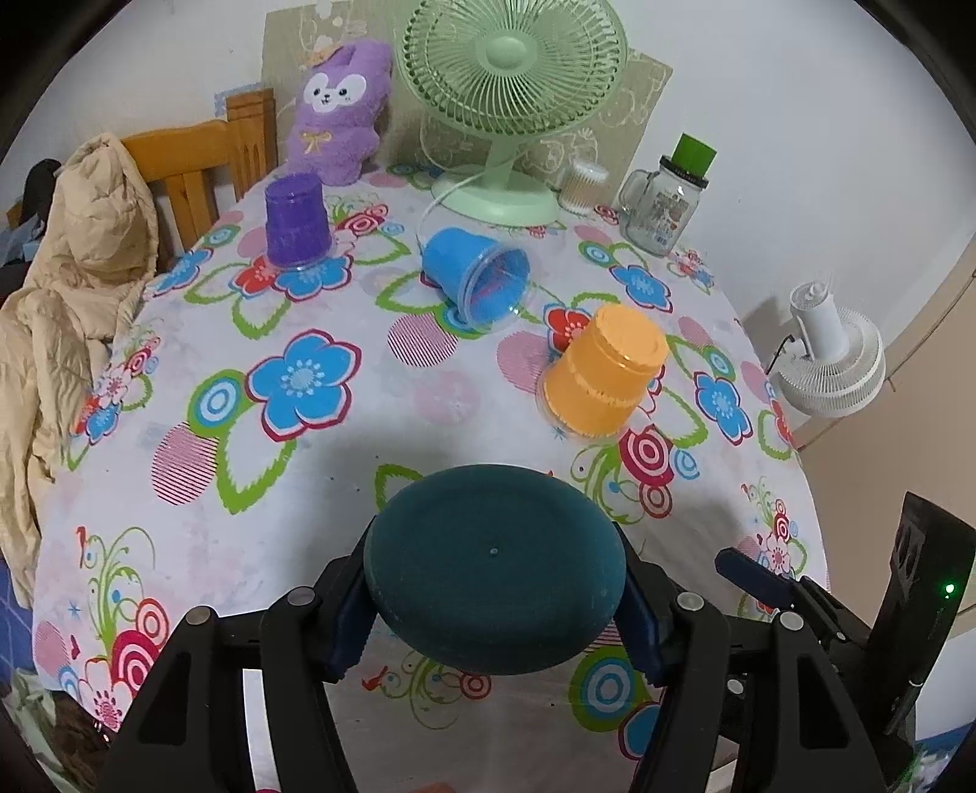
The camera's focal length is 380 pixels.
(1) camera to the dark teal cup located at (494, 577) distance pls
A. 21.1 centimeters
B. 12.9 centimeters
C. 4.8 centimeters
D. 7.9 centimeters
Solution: D
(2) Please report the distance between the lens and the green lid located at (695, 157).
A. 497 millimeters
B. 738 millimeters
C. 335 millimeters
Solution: C
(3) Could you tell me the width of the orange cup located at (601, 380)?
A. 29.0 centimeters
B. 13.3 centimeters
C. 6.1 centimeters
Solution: C
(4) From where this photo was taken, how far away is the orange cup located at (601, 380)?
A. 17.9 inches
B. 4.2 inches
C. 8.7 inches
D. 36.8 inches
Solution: C
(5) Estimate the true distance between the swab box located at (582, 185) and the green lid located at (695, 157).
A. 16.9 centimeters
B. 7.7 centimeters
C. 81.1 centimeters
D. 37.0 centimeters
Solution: A
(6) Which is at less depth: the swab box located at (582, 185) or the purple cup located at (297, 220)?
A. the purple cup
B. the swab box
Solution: A
